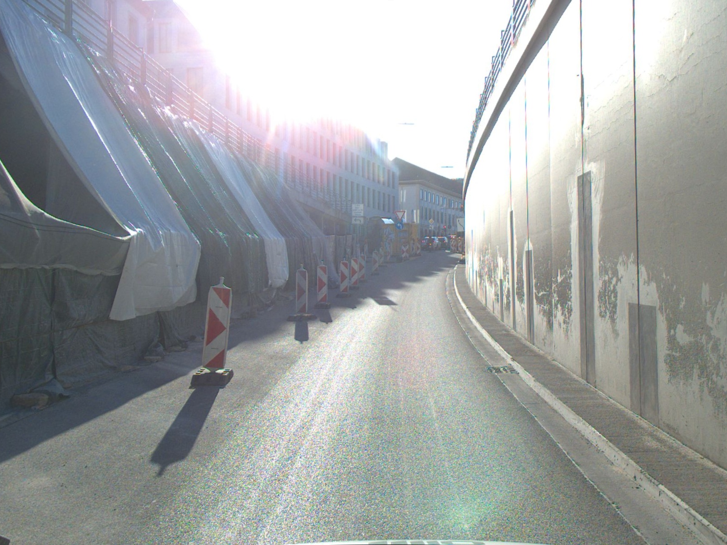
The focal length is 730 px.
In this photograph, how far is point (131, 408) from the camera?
794 cm

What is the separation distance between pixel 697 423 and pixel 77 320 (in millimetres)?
7196

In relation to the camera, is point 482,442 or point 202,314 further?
point 202,314

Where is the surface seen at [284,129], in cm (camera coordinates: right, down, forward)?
(-791, -1374, 7413)

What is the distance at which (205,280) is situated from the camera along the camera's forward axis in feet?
47.0

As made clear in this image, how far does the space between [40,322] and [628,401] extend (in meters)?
6.51

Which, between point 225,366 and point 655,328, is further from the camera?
point 225,366

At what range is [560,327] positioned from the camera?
1059cm

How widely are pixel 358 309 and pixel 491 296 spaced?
12.7 feet

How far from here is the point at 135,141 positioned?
13.9 metres

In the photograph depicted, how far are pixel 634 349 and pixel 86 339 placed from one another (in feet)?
22.5

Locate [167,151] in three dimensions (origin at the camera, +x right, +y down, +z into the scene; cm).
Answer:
(-427, -251, 1613)

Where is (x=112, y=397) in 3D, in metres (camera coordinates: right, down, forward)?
(-2.86, 1.35, 8.44)

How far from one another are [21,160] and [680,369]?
2070cm

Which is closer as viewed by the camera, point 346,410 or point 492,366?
point 346,410

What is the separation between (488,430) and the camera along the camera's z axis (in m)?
6.93

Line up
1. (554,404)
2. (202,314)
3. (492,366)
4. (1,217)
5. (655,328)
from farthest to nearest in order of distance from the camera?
(202,314)
(492,366)
(554,404)
(1,217)
(655,328)

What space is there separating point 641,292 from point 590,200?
79.8 inches

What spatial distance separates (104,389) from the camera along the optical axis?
9.05 metres

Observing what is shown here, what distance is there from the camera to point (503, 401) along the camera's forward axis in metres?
8.40

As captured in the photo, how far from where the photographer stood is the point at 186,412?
25.3 feet

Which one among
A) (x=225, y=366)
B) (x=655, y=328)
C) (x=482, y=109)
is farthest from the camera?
(x=482, y=109)

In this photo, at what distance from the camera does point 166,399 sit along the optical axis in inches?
329
